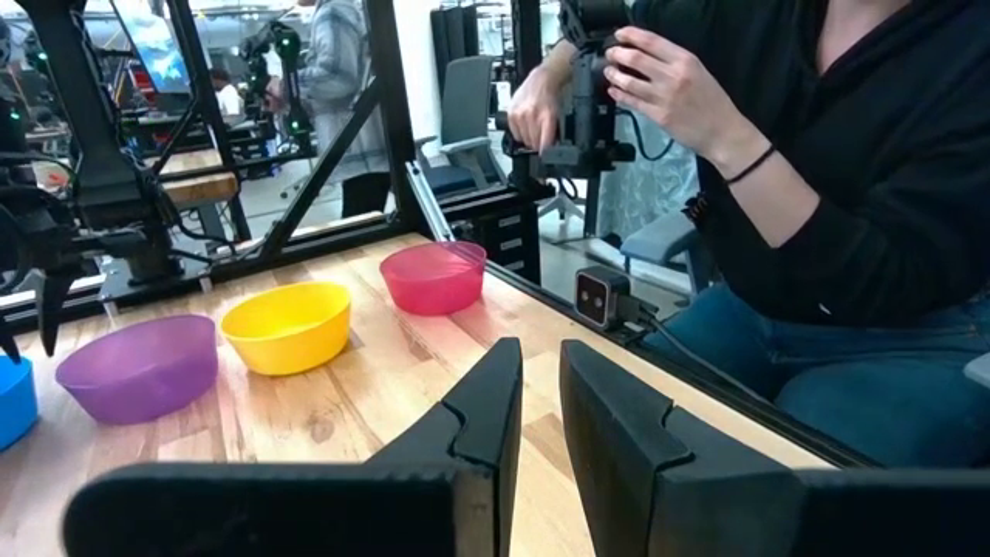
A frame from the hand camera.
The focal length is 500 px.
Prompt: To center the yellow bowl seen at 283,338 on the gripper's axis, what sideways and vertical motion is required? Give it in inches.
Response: 7.6 inches to the left and 5.1 inches down

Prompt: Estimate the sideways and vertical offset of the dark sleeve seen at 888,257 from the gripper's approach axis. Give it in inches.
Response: 12.1 inches to the right and 2.4 inches down

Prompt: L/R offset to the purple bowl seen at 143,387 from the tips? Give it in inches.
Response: 11.4 inches to the left

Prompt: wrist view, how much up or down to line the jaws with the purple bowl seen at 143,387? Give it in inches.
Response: 6.0 inches down

